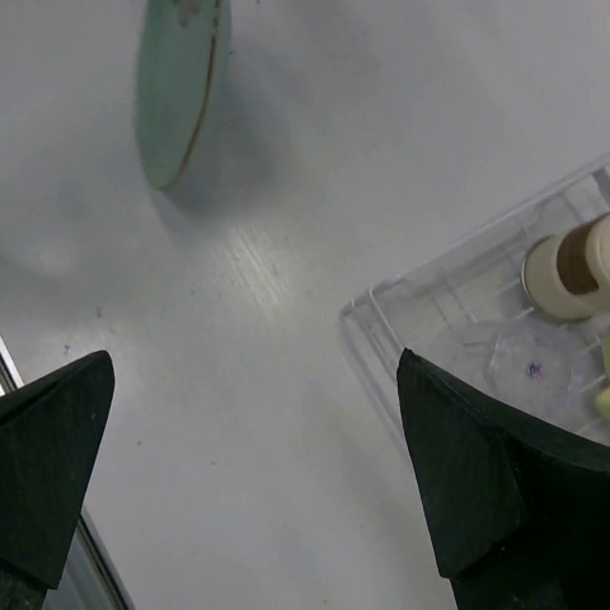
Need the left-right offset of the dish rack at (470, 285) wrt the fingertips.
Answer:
18.9 cm right
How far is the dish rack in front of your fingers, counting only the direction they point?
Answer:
Around 22.9 cm
